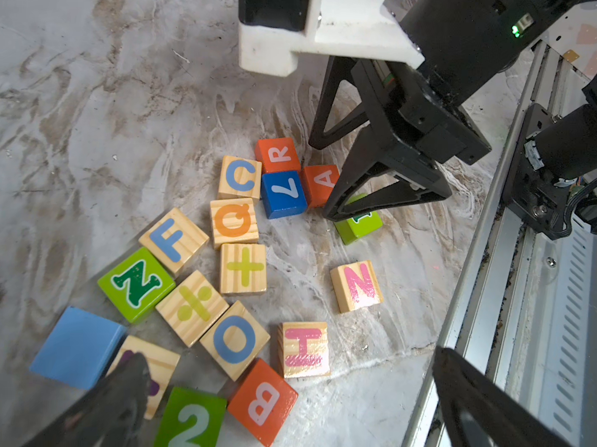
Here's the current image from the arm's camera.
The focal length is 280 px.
Operator: distance left right from fingers to the blue block @ (75,355), in inches? Tell me briefly.
Robot: Close to 4.3 inches left.
Operator: What's the along-axis gap between the gripper tips and the blue block @ (75,355), in inches? Tell me briefly.
Robot: Roughly 1.2 inches ahead of the tips.
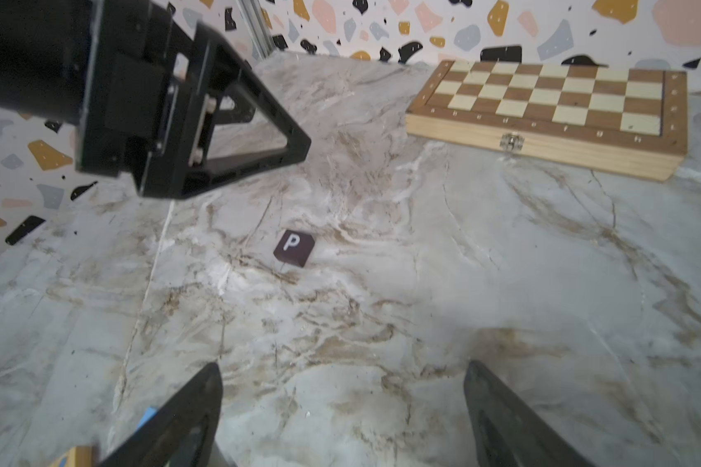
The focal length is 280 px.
Operator: distance left right from fingers to the dark block @ (296,244), in inches? Tell me briefly.
Robot: Close to 2.0 inches left.
Operator: What's the along-axis gap between the gripper tips and the dark block @ (296,244), in inches? Tell me briefly.
Robot: Roughly 6.9 inches ahead of the tips.
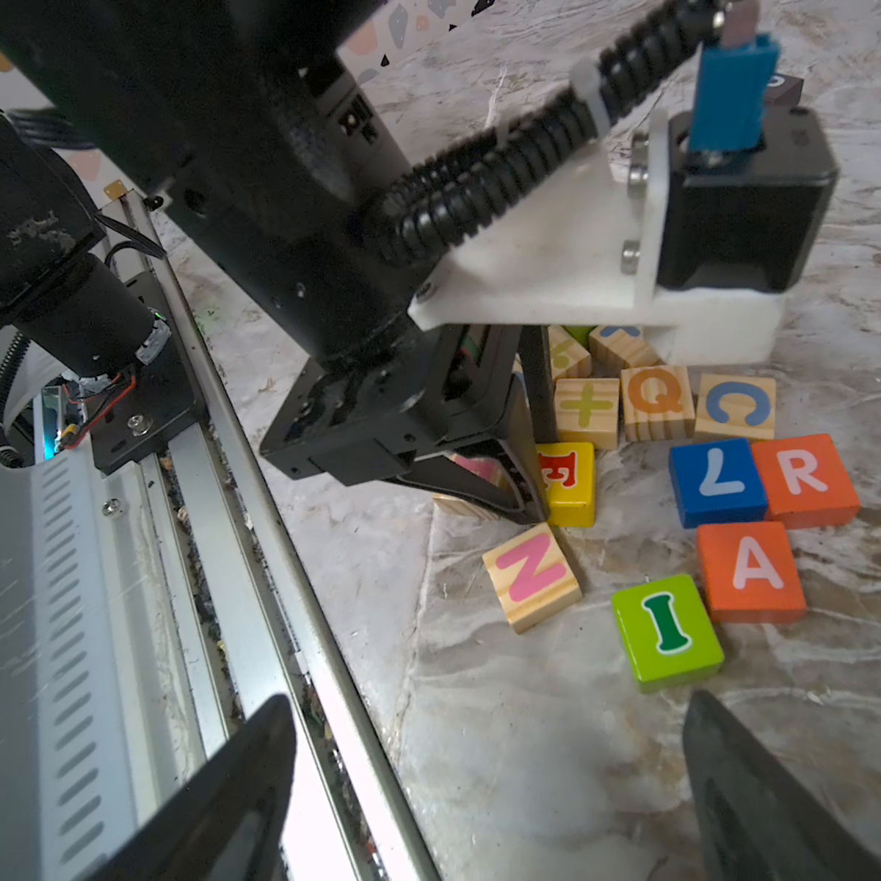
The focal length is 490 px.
Operator: distance left right from fingers to the blue block @ (718,487), in inches? Tell me briefly.
Robot: Close to 3.4 inches right.
Operator: What's the along-axis gap between the gripper tips and the blue block @ (718,487), in inches? Tell me briefly.
Robot: Roughly 4.0 inches ahead of the tips.
